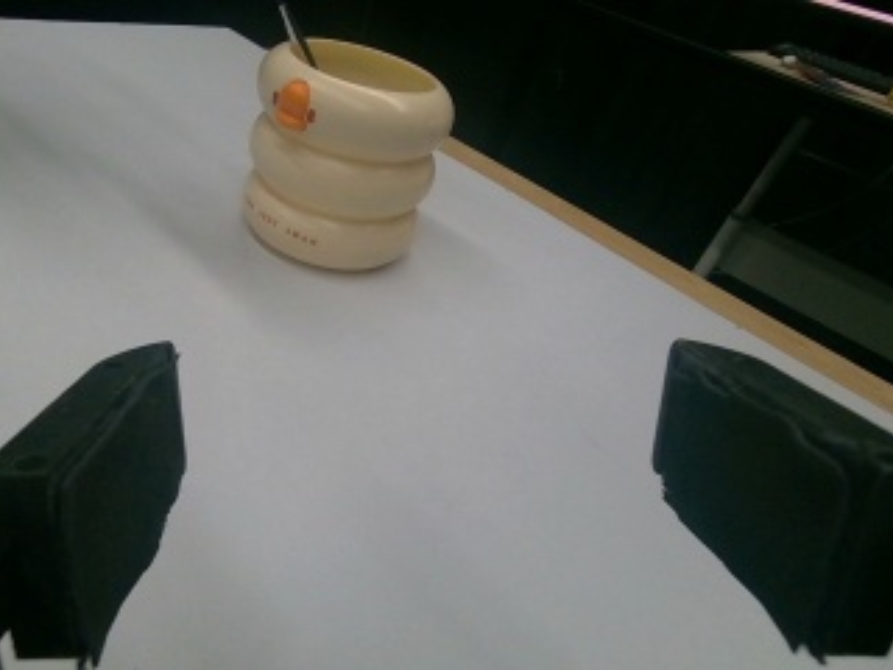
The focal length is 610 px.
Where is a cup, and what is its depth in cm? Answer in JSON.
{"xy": [350, 129], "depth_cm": 28.2}
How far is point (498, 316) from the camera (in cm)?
34.5
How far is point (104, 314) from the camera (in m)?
0.27
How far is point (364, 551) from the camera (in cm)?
20.6
